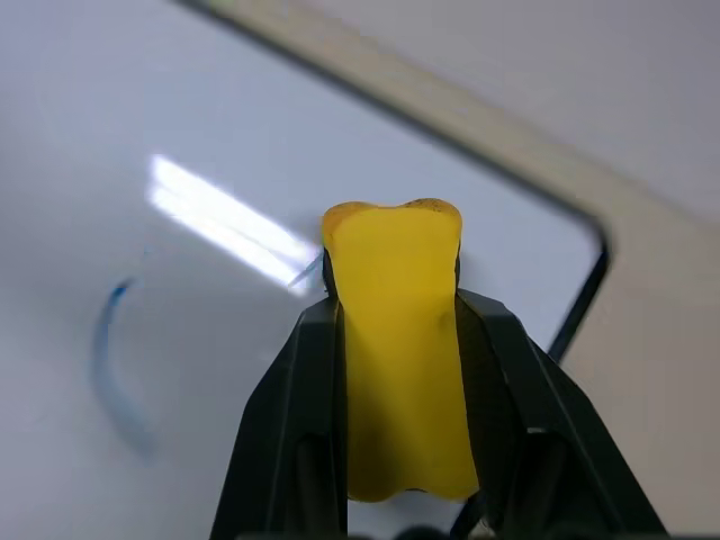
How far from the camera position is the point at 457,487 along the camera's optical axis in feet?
0.299

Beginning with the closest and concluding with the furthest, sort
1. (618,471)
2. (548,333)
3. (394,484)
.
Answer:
1. (618,471)
2. (394,484)
3. (548,333)

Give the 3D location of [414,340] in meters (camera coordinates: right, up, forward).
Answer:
(0.013, -0.015, 0.095)

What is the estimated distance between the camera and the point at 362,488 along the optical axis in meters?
0.089

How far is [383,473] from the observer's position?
9.0 centimetres

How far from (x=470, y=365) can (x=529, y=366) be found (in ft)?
0.054

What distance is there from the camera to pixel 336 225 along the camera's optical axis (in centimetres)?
10.7

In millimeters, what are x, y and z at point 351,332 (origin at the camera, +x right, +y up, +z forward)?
(-1, -13, 93)

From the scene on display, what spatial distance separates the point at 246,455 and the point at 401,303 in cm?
4.7

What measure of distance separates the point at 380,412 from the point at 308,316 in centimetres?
2.5

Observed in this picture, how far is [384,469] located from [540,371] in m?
0.039

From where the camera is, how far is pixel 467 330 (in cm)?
8.9

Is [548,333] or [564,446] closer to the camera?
[564,446]

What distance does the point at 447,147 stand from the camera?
149mm

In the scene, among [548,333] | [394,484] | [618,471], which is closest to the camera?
[618,471]

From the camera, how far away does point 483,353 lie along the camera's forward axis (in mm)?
78

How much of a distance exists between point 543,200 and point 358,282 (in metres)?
0.080

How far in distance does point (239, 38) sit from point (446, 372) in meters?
0.136

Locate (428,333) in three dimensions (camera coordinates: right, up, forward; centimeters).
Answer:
(1.6, -1.4, 9.6)

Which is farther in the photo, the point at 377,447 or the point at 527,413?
the point at 377,447

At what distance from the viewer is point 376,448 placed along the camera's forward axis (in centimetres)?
9.0

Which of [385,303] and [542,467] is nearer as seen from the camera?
[542,467]

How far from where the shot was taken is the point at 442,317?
0.097 metres
